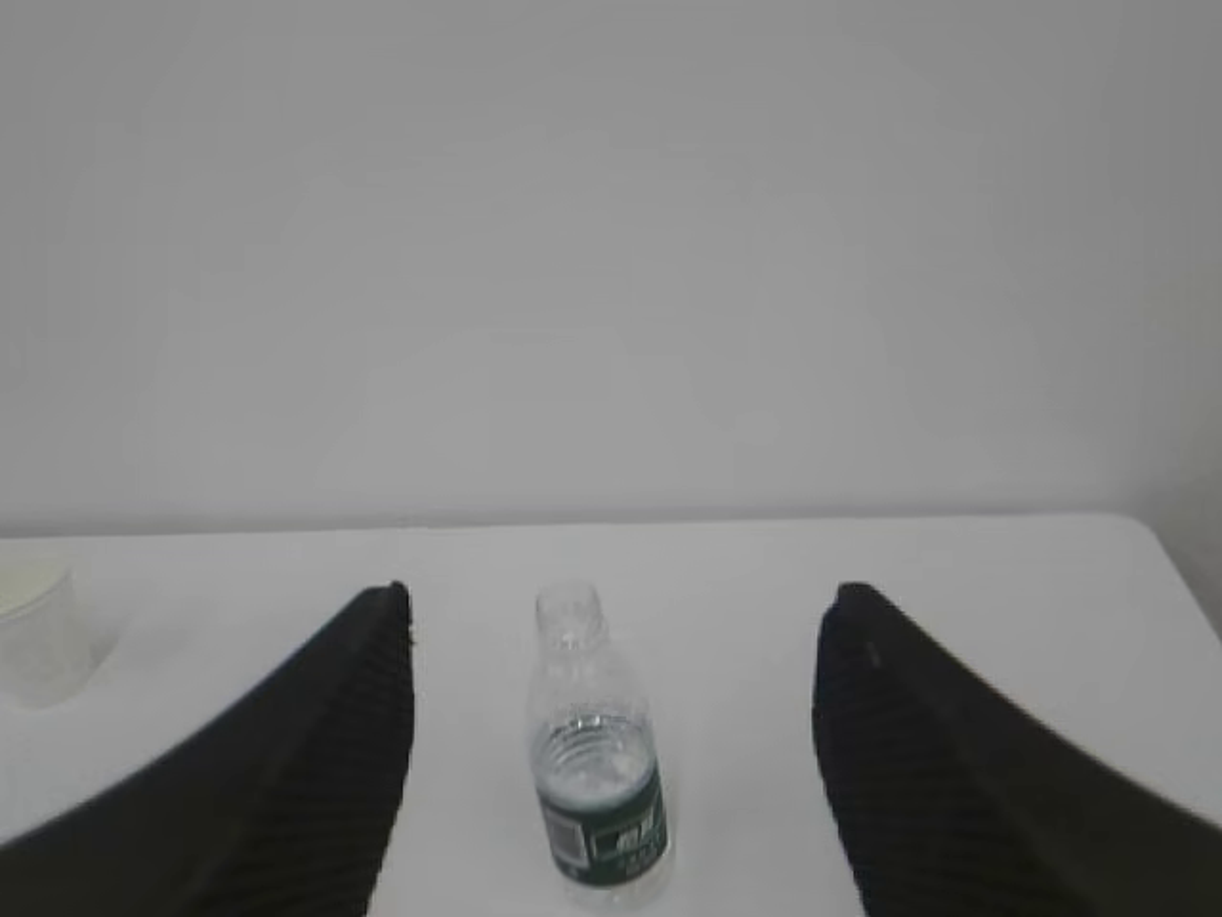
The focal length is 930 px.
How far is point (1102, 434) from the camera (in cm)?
69.4
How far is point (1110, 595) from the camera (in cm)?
61.5
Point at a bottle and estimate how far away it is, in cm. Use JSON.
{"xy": [598, 768], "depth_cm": 42.8}
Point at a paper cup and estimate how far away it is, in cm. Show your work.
Position in the image: (39, 635)
Edges: (46, 560), (46, 705)
Span in pixels = 705 - 560 = 145 px
True span ≈ 9.9 cm
Distance from the camera = focal length · true span / span in pixels = 930 · 9.9 / 145 = 63.5 cm
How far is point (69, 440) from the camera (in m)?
0.772
